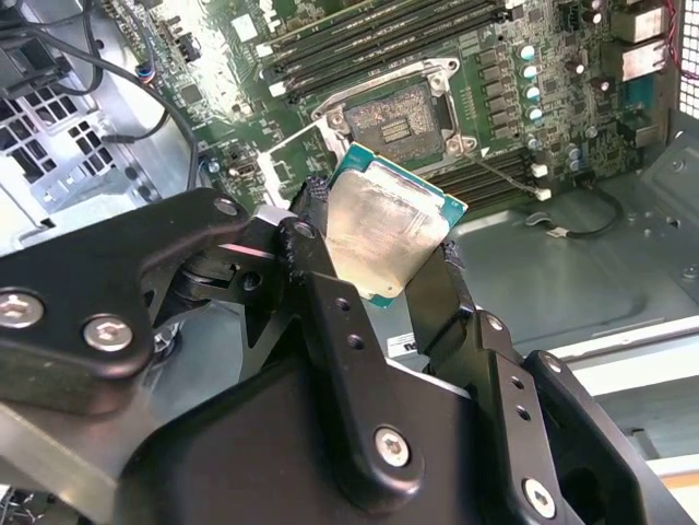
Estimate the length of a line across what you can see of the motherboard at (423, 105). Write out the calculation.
Actual span: about 31.6 cm
Edges: (177, 105), (653, 105)
Apparent span = 653 - 177 = 476 px
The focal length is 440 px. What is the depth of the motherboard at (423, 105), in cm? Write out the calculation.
Distance from the camera = focal length * actual span / apparent span = 440 * 31.6 / 476 = 29.2 cm
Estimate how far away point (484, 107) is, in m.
0.29
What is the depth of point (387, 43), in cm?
26.8
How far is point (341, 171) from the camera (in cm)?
13.6
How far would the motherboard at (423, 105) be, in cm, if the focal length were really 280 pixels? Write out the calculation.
Distance from the camera = focal length * actual span / apparent span = 280 * 31.6 / 476 = 18.6 cm
